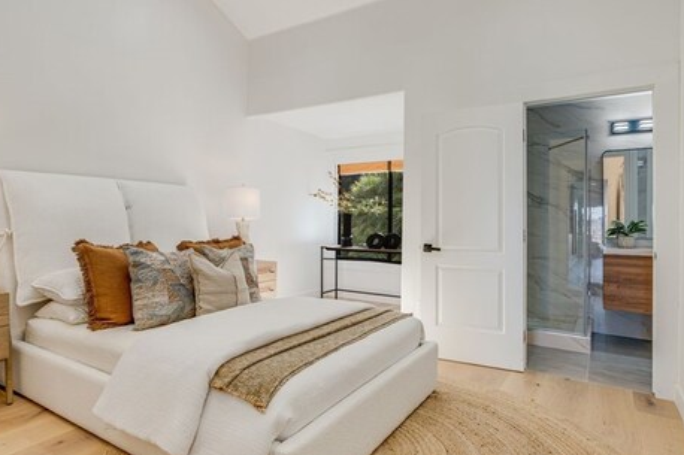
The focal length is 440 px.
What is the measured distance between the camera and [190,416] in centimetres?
158

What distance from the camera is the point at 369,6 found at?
4007 millimetres

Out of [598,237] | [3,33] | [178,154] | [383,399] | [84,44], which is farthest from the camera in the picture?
[598,237]

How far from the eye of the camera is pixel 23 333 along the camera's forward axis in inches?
99.4

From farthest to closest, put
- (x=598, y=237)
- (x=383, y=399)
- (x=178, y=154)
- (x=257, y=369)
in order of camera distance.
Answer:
(x=598, y=237) > (x=178, y=154) > (x=383, y=399) > (x=257, y=369)

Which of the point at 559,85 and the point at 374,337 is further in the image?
the point at 559,85

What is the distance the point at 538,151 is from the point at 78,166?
13.2 ft

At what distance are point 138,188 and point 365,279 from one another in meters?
3.48

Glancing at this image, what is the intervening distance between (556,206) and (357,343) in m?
3.05

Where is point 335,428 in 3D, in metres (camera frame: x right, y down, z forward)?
(-0.03, 0.77, 1.71)

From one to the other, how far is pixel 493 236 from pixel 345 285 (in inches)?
120

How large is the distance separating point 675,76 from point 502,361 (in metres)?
2.17

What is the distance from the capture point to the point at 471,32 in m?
3.61

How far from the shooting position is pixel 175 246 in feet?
11.2

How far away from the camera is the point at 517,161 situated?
3407mm

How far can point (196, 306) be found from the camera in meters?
2.47

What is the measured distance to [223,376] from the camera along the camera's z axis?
64.2 inches

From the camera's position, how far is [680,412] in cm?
280

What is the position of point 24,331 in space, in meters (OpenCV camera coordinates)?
(-1.96, 0.65, 2.53)

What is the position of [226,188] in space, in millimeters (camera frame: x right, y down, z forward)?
(-1211, -401, 4475)

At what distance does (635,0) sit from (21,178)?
4106 mm

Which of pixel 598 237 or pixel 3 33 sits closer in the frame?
pixel 3 33

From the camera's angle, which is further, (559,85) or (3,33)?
(559,85)
